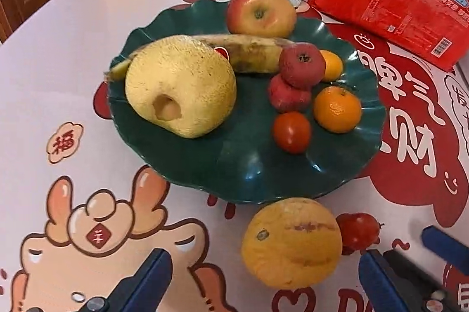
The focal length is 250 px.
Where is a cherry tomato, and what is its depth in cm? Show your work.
Position in the image: (292, 130)
Endpoints: (291, 111), (291, 153)
Span in pixels = 153 - 111 = 42 px
Physical span ~ 3.0 cm
Distance = focal length * physical span / span in pixels = 250 * 3.0 / 42 = 17.9 cm
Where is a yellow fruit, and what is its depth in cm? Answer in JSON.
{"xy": [292, 242], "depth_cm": 11.7}
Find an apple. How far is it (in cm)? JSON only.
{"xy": [260, 11], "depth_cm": 19.0}
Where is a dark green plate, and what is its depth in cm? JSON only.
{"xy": [237, 163], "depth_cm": 17.3}
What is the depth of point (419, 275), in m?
0.12
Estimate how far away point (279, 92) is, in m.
0.18
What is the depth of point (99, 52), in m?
0.20
